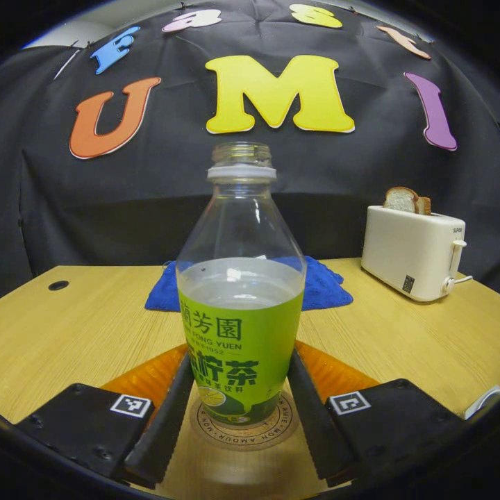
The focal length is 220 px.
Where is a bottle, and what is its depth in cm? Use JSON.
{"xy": [239, 261], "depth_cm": 8.1}
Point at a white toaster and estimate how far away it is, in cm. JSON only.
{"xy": [415, 244], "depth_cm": 25.7}
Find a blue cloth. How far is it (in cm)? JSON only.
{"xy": [326, 296], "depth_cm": 31.0}
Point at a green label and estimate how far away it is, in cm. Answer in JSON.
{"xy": [239, 339], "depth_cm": 7.9}
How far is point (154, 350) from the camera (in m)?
0.21
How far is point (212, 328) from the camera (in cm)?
8.0
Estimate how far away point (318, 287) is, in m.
0.33
